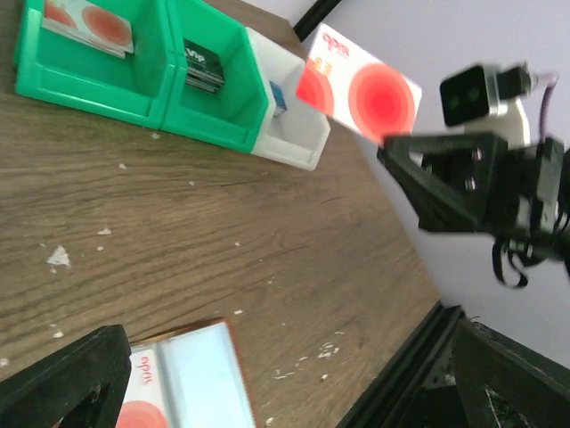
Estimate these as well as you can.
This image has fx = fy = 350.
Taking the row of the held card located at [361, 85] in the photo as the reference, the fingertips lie below it.
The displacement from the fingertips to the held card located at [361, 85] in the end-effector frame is 4.5 centimeters right, 5.5 centimeters up and 16.3 centimeters forward.
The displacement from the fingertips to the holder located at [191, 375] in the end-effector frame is 8.0 centimeters left, 16.6 centimeters down and 13.2 centimeters forward.
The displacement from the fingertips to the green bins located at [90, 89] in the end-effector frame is 17.8 centimeters left, 4.5 centimeters up and 25.7 centimeters forward.
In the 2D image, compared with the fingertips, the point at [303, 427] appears lower.
